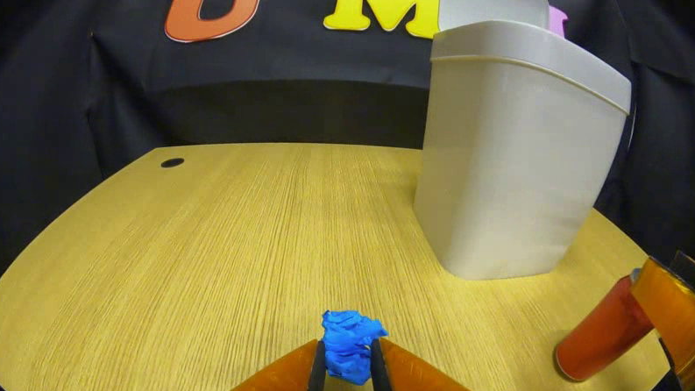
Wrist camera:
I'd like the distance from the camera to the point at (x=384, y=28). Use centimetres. 53.1 centimetres
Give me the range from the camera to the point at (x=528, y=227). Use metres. 0.228 metres
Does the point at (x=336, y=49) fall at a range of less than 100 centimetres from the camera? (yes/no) Yes
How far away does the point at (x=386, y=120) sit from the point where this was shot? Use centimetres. 62.6 centimetres
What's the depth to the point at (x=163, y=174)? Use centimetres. 46.7 centimetres
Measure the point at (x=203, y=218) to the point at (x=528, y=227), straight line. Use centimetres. 38.0 centimetres
